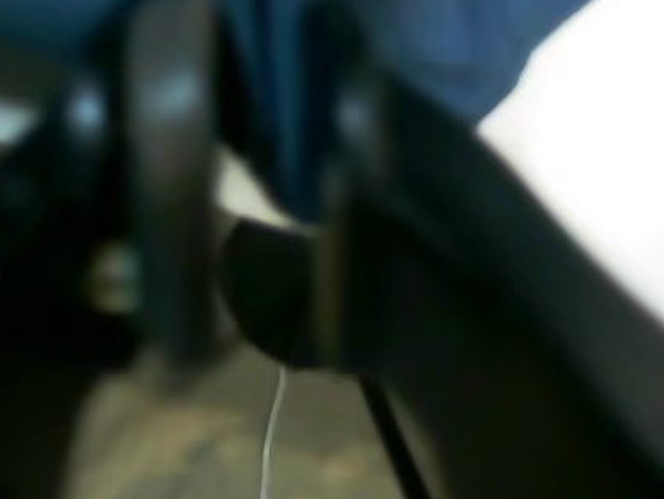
What's the distance to point [640, 54] from the camera position?
=> 142mm
Determine the distance from point [583, 7] to point [622, 236].
=> 41mm
Along the viewing direction, how far away is point [622, 236]?
=> 155mm
Guess how far point [18, 252] is from the lens.
=> 75mm
Which is nearest the camera out of point [12, 259] and point [284, 421]?
=> Point [12, 259]
Camera-to-point [620, 395] range?
=> 64mm
